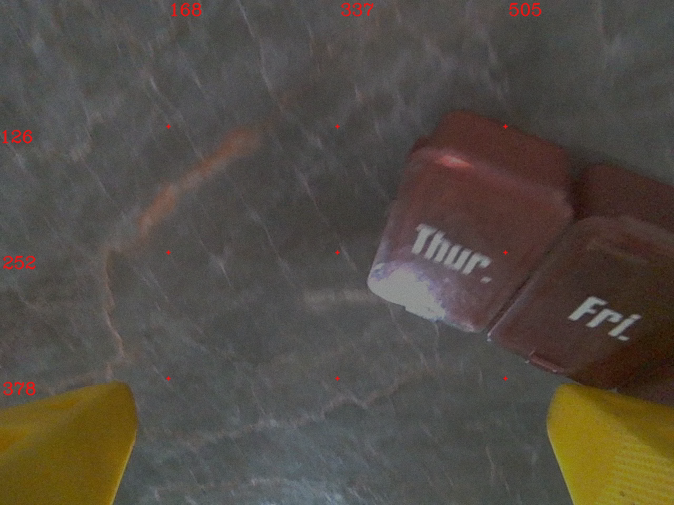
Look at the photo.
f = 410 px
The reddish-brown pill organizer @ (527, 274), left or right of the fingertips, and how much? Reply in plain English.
Around 0.036 m right.
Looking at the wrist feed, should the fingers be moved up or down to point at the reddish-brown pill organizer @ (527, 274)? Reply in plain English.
It has to go up to point at the reddish-brown pill organizer @ (527, 274).
